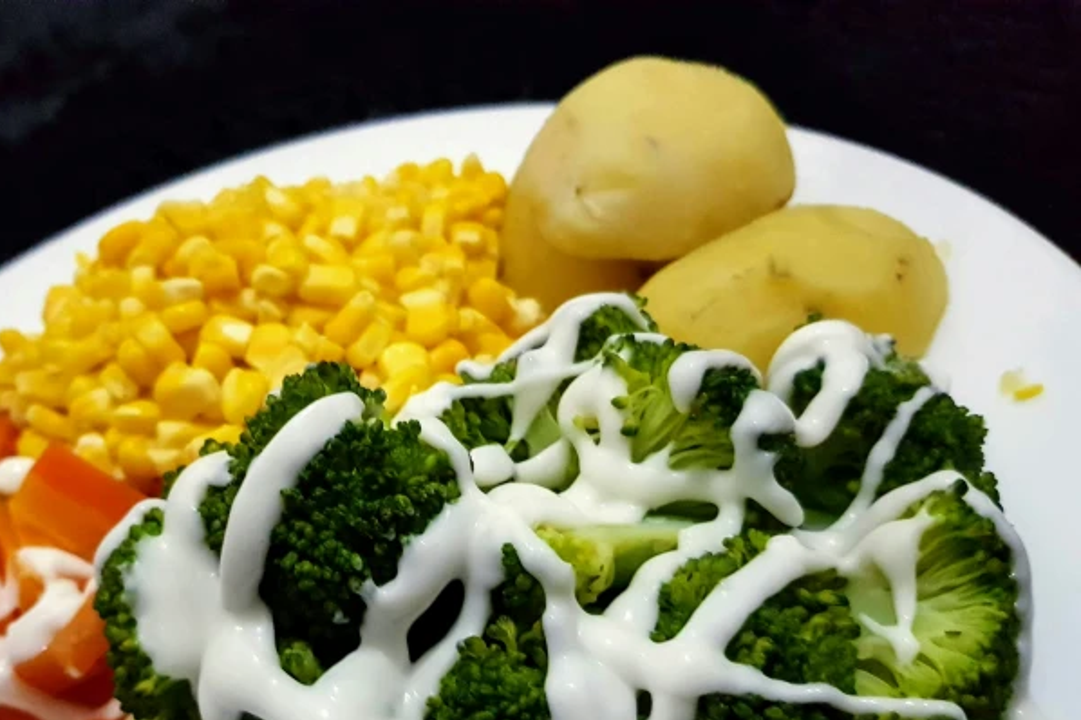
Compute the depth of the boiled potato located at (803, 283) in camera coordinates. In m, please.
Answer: 0.303 meters
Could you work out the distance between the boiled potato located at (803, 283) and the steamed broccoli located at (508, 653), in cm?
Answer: 10.6 centimeters
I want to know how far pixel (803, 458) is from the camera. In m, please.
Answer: 0.260 meters
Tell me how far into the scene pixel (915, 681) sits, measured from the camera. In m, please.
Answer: 0.238 meters
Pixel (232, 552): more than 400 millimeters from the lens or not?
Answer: no
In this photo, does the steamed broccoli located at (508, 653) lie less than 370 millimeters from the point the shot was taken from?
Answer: yes
